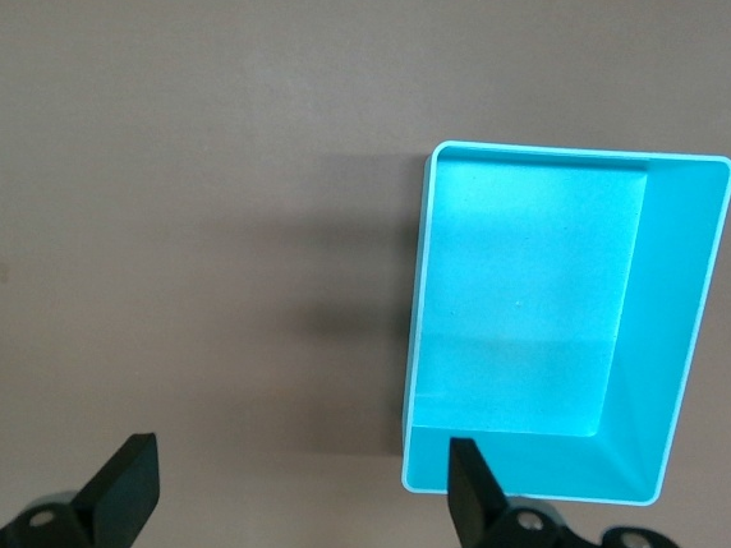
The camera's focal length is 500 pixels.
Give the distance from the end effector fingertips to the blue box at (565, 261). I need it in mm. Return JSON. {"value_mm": 434}
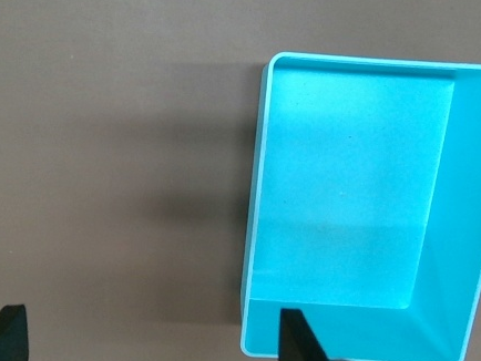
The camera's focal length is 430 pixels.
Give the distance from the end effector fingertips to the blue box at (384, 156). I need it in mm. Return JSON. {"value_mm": 437}
